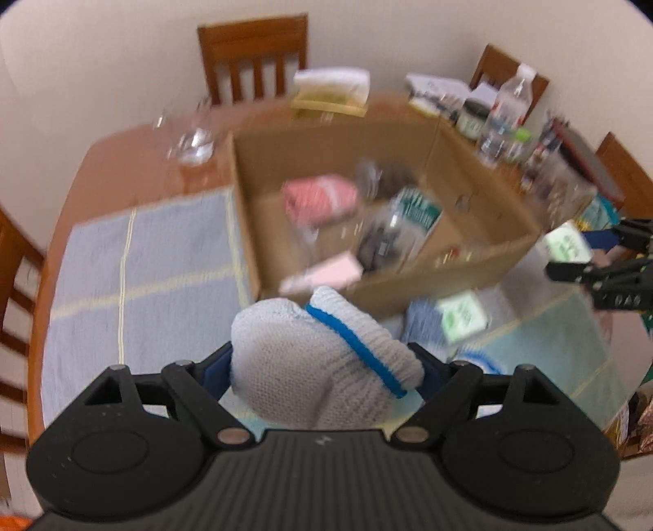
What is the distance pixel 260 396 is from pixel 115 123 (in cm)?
125.5

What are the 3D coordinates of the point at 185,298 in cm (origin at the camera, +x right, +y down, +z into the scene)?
(-14.8, 2.6, 30.3)

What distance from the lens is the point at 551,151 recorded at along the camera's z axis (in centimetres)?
44.6

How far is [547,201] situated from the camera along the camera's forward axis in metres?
0.412

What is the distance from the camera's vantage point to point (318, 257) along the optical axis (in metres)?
0.300

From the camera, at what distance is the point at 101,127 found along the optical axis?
849 mm

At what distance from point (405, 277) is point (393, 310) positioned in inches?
2.57

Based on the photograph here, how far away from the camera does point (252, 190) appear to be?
1.251 feet

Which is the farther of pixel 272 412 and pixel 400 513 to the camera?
pixel 272 412

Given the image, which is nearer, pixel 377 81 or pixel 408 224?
pixel 408 224

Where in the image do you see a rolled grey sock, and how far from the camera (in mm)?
(322,363), 116 mm

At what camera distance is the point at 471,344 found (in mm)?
301

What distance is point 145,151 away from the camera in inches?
18.19

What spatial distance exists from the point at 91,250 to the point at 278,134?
11.77 inches

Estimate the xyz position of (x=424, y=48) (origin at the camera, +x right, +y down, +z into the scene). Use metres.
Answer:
(0.443, -0.993, 1.009)

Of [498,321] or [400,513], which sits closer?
[400,513]

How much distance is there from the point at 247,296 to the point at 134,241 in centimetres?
18.5

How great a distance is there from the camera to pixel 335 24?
2.818 ft
